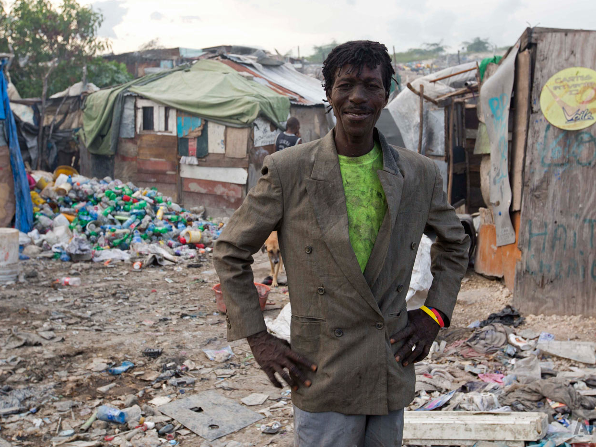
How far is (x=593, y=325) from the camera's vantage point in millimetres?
5144

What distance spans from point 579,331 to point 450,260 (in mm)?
3775

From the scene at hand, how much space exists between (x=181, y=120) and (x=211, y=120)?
34.6 inches

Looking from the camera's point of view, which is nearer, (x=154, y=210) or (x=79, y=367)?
(x=79, y=367)

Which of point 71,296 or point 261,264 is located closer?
point 71,296

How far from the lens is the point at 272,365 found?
171cm

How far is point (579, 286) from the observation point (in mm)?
5268

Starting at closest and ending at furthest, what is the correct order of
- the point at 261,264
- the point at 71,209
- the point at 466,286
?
the point at 466,286 < the point at 261,264 < the point at 71,209

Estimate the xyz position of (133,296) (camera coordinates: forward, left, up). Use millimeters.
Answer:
(6904, 2009, -885)

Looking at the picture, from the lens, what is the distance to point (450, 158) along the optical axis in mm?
7631

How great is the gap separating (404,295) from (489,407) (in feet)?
7.46

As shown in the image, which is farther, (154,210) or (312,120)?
(312,120)

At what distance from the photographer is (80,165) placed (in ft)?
50.2

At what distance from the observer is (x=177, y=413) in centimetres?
381

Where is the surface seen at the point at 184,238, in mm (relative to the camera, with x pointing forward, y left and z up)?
(9910, 1983, -255)

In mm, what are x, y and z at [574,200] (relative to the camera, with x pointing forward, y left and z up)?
(5212, -2497, 210)

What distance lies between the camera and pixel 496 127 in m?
5.85

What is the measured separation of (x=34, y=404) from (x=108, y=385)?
1.77 feet

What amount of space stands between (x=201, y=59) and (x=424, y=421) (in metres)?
12.9

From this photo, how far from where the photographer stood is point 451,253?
1.94 metres

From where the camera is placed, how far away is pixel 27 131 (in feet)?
45.0

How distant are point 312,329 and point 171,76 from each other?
13.4 m

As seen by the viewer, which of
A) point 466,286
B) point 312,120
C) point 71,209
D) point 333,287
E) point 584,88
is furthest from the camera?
point 312,120
